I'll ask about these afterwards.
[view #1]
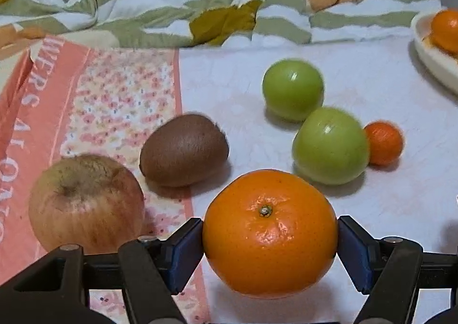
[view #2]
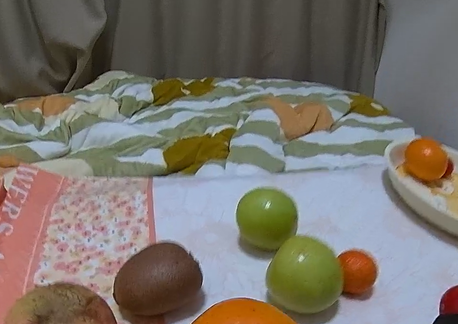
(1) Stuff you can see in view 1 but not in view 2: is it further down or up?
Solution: down
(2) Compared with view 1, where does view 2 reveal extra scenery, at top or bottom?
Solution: top
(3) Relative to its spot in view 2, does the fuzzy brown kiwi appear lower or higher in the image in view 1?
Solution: higher
